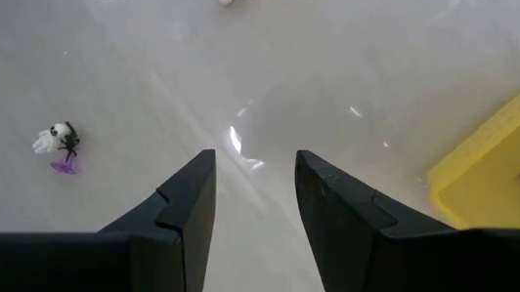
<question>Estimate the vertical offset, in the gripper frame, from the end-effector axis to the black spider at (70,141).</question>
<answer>Go 0.059 m down.</answer>
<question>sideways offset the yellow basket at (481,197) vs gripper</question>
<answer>0.151 m to the right, approximately.</answer>
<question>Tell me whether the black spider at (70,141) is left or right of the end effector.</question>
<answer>My answer: left.</answer>
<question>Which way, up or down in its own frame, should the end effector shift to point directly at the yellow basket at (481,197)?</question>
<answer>Go down.</answer>
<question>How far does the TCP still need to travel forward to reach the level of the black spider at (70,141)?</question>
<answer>Approximately 0.149 m.</answer>
